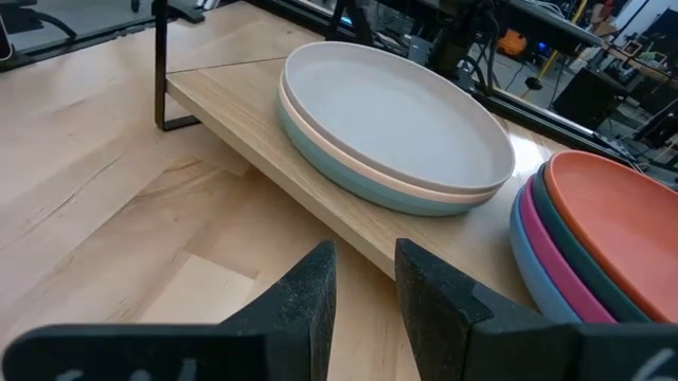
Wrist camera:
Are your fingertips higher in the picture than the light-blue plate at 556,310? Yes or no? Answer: Yes
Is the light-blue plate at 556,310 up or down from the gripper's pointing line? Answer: Down
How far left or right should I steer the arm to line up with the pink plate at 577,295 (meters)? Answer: 0.094 m to the right
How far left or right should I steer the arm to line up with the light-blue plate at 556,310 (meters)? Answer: 0.091 m to the right
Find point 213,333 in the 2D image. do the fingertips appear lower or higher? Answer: Higher
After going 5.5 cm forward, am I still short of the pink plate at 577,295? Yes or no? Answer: No
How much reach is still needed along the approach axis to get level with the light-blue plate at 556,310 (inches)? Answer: 1.3 in
